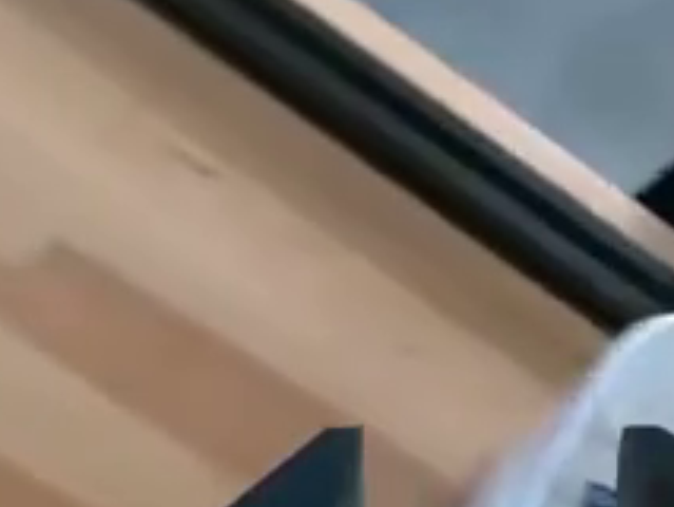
Identify whichever of the surface at x=552, y=121 and the surface at x=659, y=391 lies farther from the camera.
A: the surface at x=552, y=121 B: the surface at x=659, y=391
A: the surface at x=552, y=121
What distance is the surface at x=276, y=229 from the camera at?
A: 29.0 centimetres B: 61.5 centimetres
A: 29.0 centimetres
Is the surface at x=235, y=385 farther from the camera than the surface at x=561, y=115?
A: Yes B: No
B: No
I'd like the distance from the camera to the surface at x=457, y=175.
A: 54.8 centimetres B: 29.2 centimetres C: 15.6 centimetres D: 102.9 centimetres
B: 29.2 centimetres
